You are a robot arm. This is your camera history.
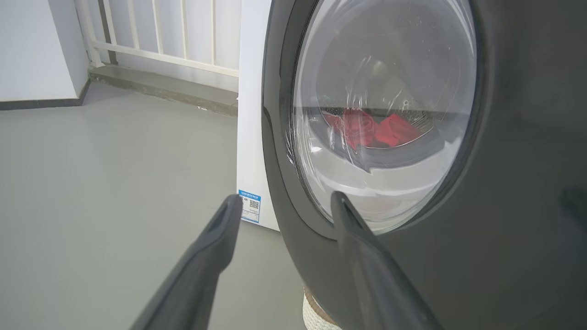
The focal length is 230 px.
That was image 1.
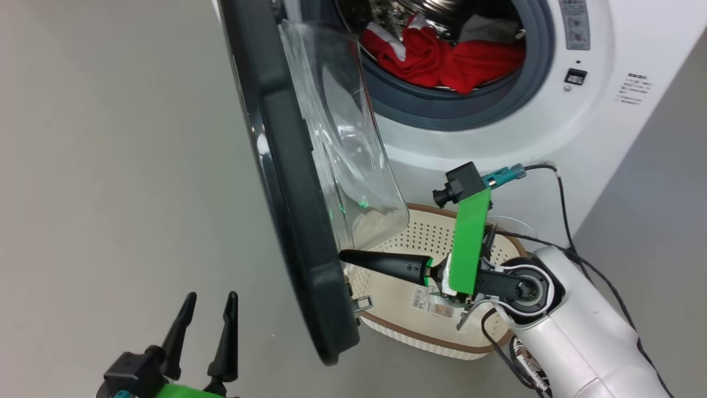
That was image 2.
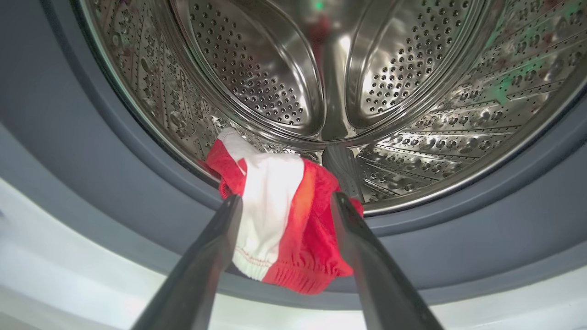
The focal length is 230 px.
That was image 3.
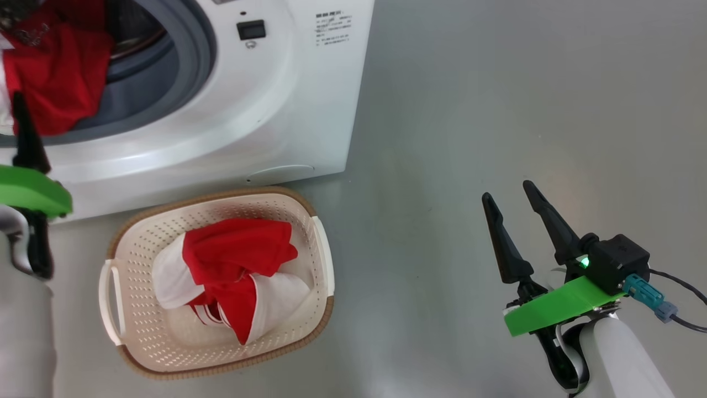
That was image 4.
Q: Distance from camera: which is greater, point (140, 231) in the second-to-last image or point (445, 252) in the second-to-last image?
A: Point (445, 252) in the second-to-last image.
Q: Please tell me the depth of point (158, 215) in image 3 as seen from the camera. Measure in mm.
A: Around 138 millimetres.
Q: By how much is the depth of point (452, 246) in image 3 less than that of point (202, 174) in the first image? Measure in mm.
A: 632 millimetres.
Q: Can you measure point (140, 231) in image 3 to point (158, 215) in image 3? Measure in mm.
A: Around 17 millimetres.
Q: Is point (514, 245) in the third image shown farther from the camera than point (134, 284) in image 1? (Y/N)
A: N.
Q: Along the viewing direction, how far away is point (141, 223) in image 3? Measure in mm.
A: Around 126 millimetres.
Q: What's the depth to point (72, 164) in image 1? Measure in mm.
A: Around 715 millimetres.
